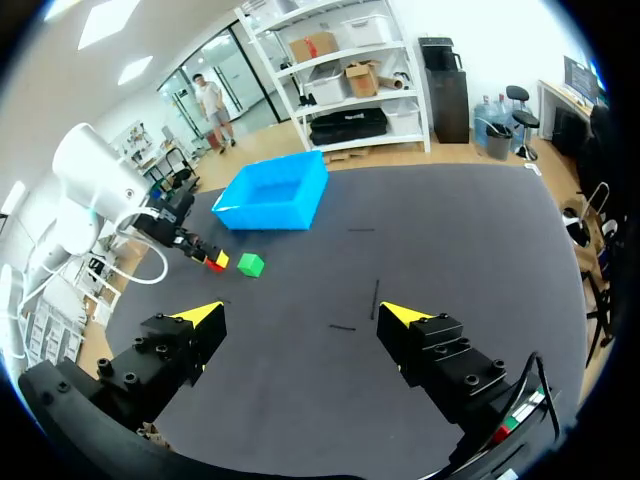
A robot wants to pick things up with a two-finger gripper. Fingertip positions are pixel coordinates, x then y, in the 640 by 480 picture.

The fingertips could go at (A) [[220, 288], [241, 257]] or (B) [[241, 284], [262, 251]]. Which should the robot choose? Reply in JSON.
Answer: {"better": "B", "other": "misses"}

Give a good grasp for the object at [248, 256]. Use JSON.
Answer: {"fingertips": [[246, 282], [262, 255]]}

